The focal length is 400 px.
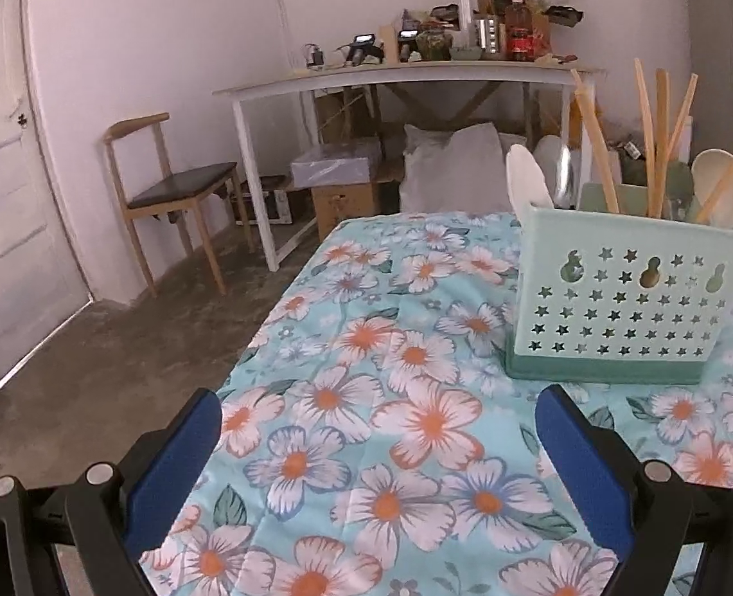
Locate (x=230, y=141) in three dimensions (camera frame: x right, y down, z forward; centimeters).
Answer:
(-74.3, -83.6, 192.9)

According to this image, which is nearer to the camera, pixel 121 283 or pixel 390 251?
pixel 390 251

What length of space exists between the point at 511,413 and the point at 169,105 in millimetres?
1893

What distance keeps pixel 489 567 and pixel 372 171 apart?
1.373 metres

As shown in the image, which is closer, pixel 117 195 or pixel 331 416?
pixel 331 416

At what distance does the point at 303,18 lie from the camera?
2069 millimetres

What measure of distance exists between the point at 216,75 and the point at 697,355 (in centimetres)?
220.2

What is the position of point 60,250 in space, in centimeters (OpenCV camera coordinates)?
(-131.8, -18.8, 131.3)

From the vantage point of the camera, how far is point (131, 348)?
120.2cm

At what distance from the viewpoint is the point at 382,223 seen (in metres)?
0.546

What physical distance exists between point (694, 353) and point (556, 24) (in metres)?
2.174

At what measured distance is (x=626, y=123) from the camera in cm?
172.3

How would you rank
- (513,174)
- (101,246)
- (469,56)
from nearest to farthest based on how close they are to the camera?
(513,174), (469,56), (101,246)

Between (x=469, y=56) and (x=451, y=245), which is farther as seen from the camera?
(x=469, y=56)

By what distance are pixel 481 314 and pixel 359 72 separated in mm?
956

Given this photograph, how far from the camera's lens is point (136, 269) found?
1.484m

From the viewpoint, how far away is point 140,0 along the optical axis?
1.175 meters

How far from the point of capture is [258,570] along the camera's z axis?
0.585 feet

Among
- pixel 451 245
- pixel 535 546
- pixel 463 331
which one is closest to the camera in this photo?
pixel 535 546

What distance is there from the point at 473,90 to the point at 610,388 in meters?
1.969

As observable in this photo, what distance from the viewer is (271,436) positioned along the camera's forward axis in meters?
0.256

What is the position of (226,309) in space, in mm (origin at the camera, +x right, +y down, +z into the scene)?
(-499, 43, 1347)

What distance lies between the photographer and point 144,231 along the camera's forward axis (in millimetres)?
1499
